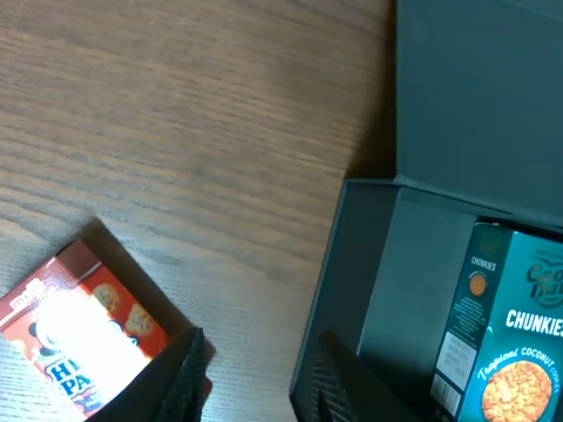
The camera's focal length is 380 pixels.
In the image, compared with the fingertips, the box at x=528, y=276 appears higher.
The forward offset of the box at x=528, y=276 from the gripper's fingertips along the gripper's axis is 15.4 cm.
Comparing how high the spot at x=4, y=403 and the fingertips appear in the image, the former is lower.
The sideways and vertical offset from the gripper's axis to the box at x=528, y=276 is 19.7 cm to the right and 8.9 cm down.
